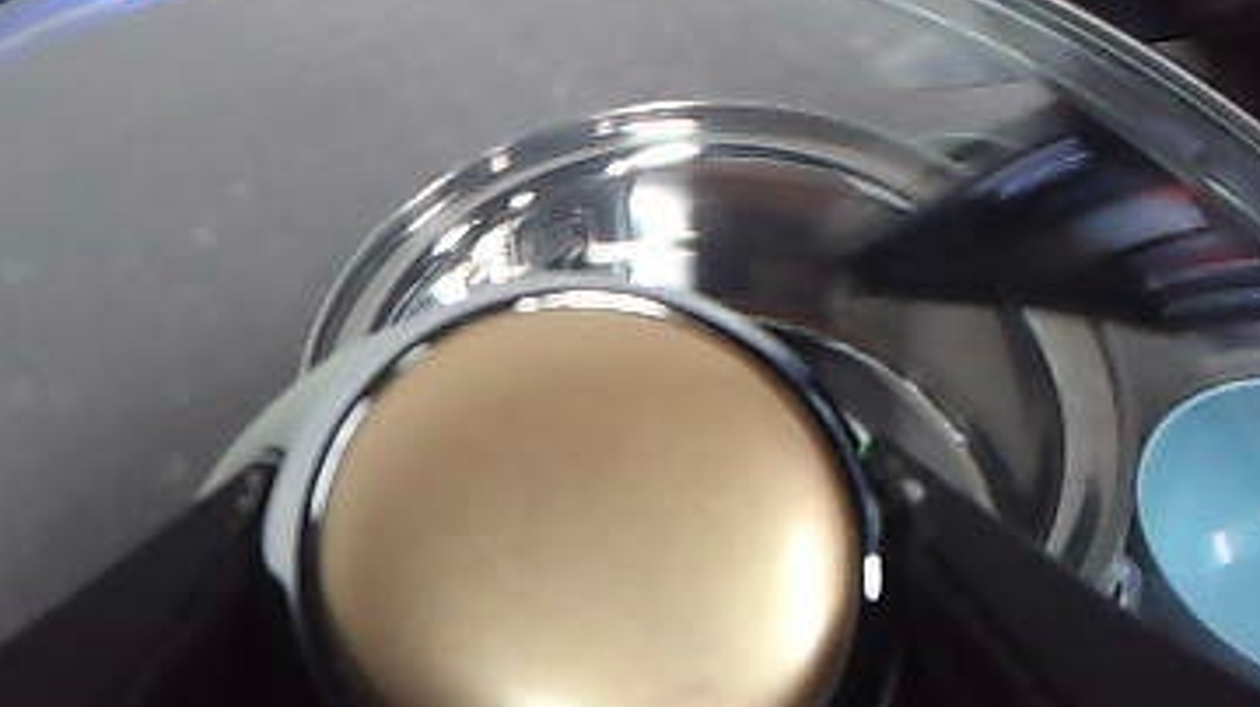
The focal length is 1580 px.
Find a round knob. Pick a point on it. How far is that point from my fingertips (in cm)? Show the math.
Where the fingertips would meet: pixel (577, 494), depth ≈ 13.3 cm
Round knob: pixel (589, 547), depth ≈ 10.3 cm
Ahead = object depth − fingertip depth = 10.3 − 13.3 = -3.0 cm
Right of the fingertips ≈ 0.1 cm
Down from the fingertips ≈ -0.2 cm
Distance = √(ahead² + right² + down²) = √((-3.0)² + 0.1² + (-0.2)²) = 3.0 cm
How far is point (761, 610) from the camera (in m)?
0.102
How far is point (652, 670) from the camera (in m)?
0.099
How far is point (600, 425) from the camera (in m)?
0.108
